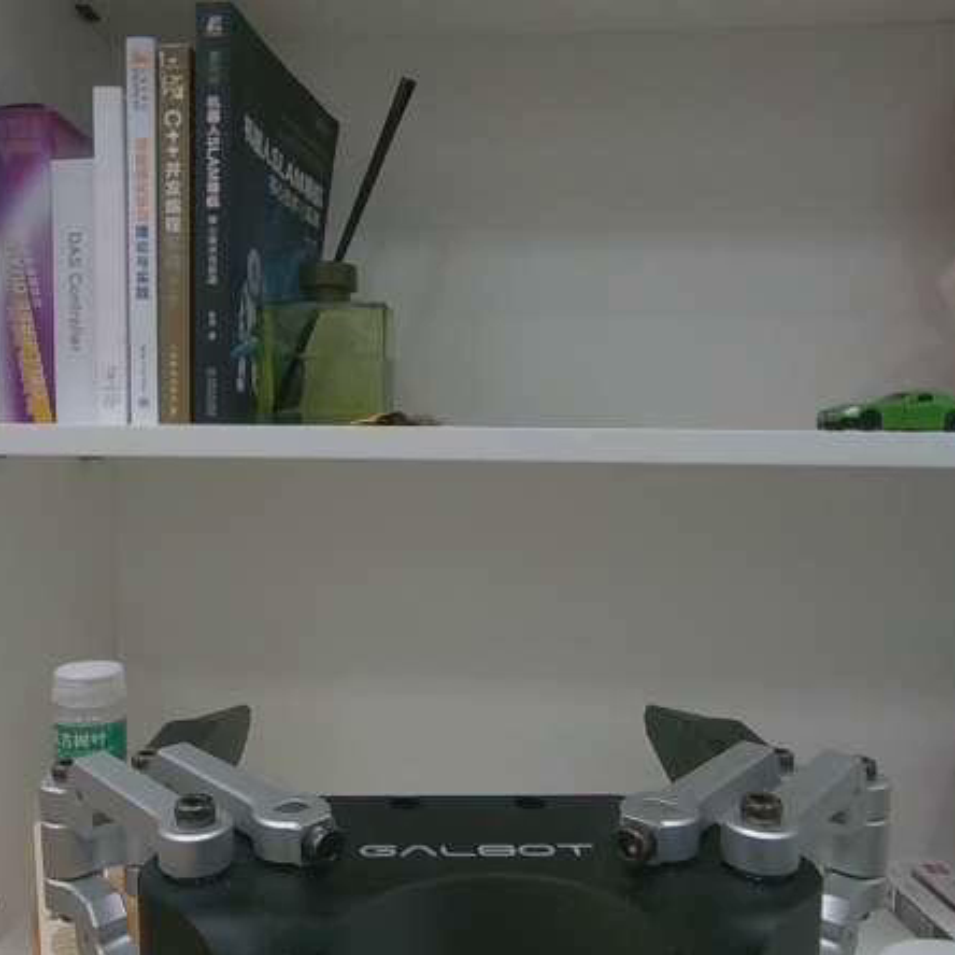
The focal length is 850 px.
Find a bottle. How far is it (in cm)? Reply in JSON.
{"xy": [323, 345], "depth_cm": 57.9}
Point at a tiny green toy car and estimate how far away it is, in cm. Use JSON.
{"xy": [910, 409], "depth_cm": 45.6}
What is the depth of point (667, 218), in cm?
66.9
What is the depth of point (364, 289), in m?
0.695
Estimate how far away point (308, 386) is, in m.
0.583
